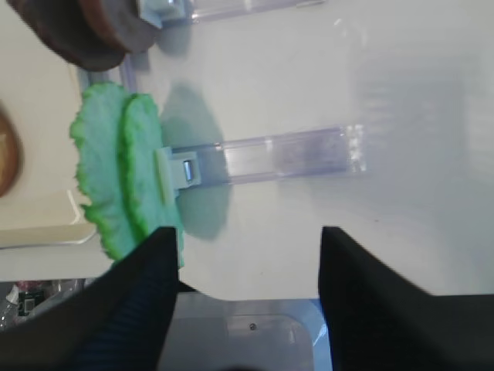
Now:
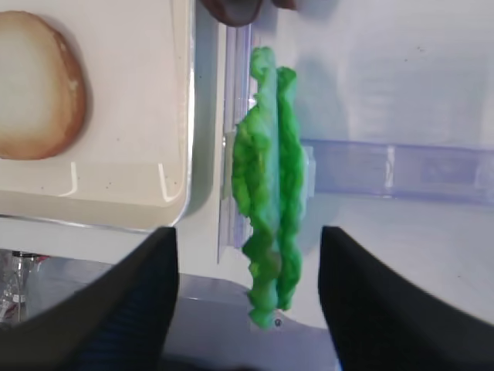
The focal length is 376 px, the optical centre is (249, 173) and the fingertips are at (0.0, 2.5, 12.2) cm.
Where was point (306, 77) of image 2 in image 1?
[179, 99]
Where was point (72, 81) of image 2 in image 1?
[1, 134]
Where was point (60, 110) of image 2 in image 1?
out of view
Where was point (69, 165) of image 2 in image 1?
[10, 203]
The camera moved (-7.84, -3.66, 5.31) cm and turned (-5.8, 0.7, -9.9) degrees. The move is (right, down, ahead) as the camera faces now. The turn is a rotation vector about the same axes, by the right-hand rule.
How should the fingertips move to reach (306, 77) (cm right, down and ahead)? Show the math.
In image 1: (179, 99)
Lens distortion: small
Corrected for the turn = (179, 99) rotated by (5.8, -0.7, 9.9) degrees = (190, 47)
Disparity in x = 190 − 306 = -116 px
Pixels from centre = 190 − 249 = -59 px
Depth = (focal length × move right − pixels from centre × move ahead) ÷ disparity = (376 × (-7.84) − (-59) × 5.31) ÷ (-116) = (-2947.84 − (-313.29)) ÷ (-116) = -2634.55 ÷ (-116) = 22.7 cm
Right of the camera = (x − centre x) × depth ÷ focal length = (306 − 249) × 22.7 ÷ 376 = 3.4 cm
Down from the camera = (y − centre y) × depth ÷ focal length = (77 − 173) × 22.7 ÷ 376 = -5.8 cm
Offset = (right, down, depth) − fingertips = (3.4, -5.8, 22.7) − (0.0, 2.5, 12.2) = (3.4, -8.3, 10.5) cm
Would the fingertips close on that exact spot? no
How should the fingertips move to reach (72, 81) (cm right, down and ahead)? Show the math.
In image 1: (1, 134)
Lens distortion: small
Corrected for the turn = (1, 134) rotated by (5.8, -0.7, 9.9) degrees = (3, 51)
Disparity in x = 3 − 72 = -69 px
Pixels from centre = 3 − 249 = -246 px
Depth = (focal length × move right − pixels from centre × move ahead) ÷ disparity = (376 × (-7.84) − (-246) × 5.31) ÷ (-69) = (-2947.84 − (-1306.26)) ÷ (-69) = -1641.58 ÷ (-69) = 23.8 cm
Right of the camera ≈ -11.0 cm
Down from the camera ≈ -5.8 cm
Offset = (right, down, depth) − fingertips = (-11.0, -5.8, 23.8) − (0.0, 2.5, 12.2) = (-11.0, -8.3, 11.6) cm
Would the fingertips close on that exact spot? no
